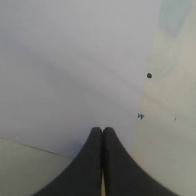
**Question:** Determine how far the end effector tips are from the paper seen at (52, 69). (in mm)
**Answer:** Approx. 55 mm

